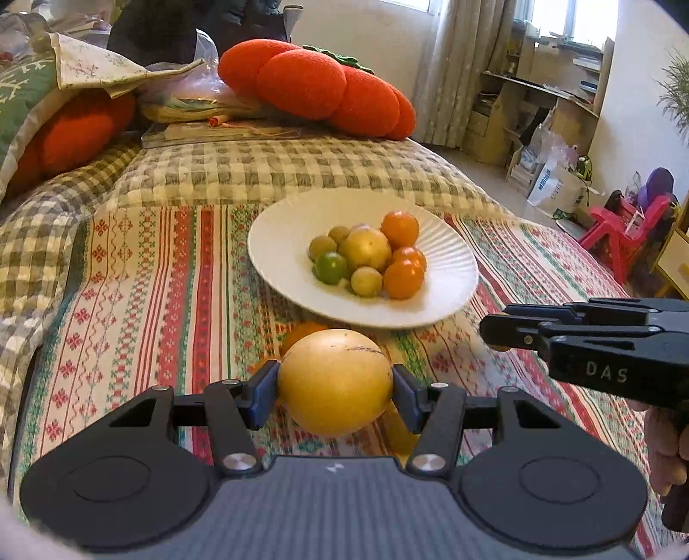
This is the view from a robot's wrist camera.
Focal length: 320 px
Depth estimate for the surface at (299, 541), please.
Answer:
Roughly 40 millimeters.
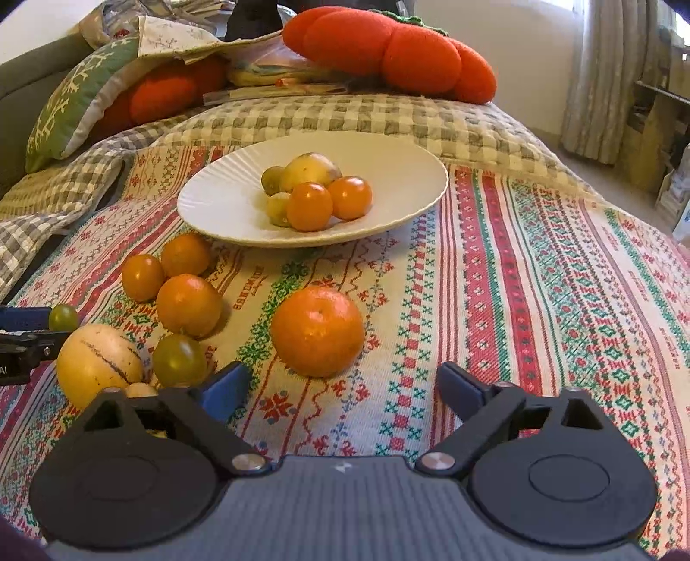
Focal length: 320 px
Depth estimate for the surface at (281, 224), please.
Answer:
Roughly 229 millimeters.
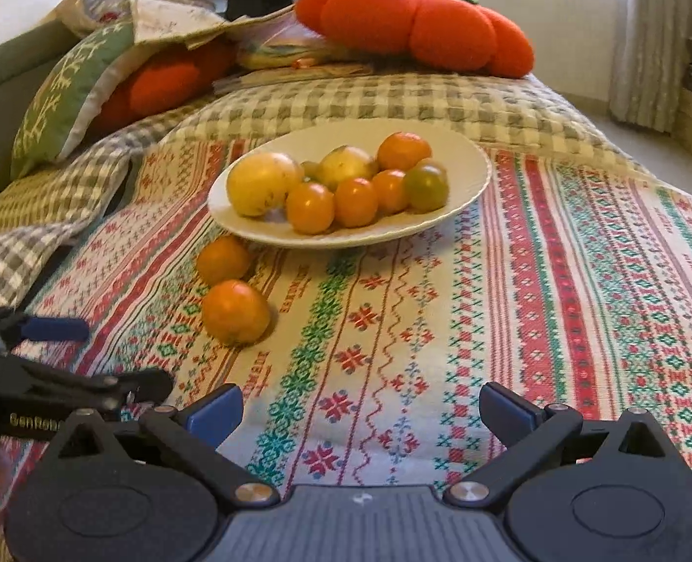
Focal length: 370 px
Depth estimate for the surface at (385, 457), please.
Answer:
Roughly 145 millimeters.
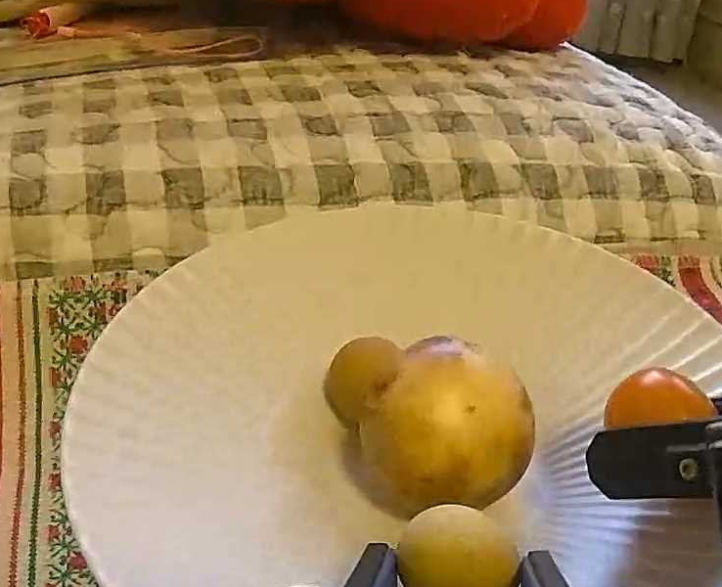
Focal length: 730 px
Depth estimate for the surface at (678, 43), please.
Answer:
Roughly 2125 millimeters.
